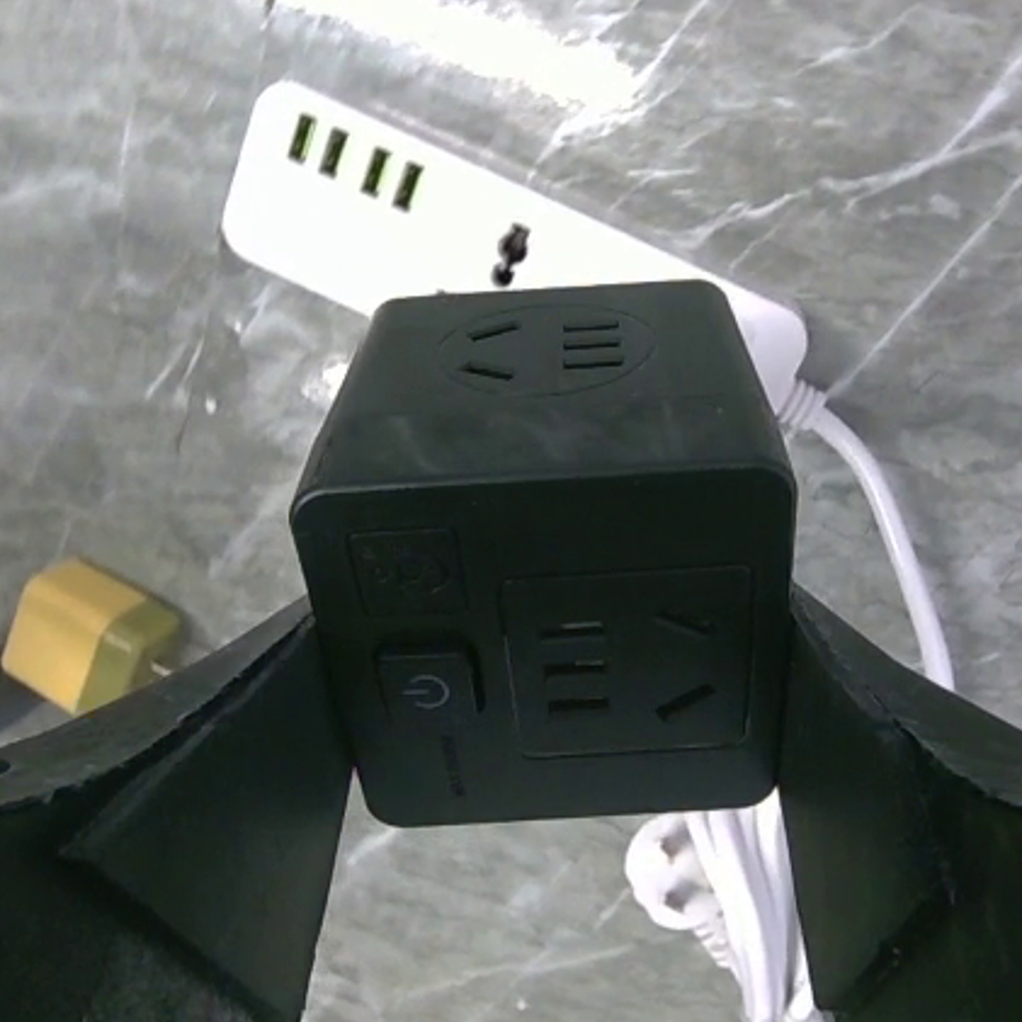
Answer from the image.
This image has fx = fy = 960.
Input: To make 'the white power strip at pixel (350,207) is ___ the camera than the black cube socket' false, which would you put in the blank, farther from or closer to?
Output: closer to
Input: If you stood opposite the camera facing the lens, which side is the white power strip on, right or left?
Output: right
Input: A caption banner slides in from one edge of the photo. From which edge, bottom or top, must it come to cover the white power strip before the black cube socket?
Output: top
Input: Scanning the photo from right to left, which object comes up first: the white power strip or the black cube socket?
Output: the black cube socket
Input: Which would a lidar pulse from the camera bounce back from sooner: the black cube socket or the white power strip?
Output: the black cube socket
